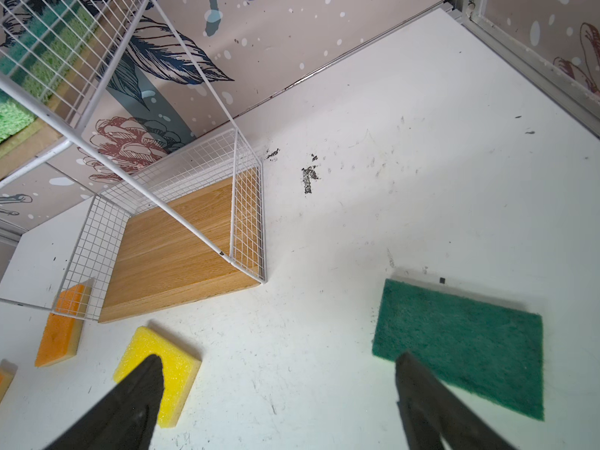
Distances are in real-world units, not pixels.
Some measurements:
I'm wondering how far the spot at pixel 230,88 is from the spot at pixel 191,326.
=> 17.0 inches
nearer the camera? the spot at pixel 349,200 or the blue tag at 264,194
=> not found
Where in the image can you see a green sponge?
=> 464,346
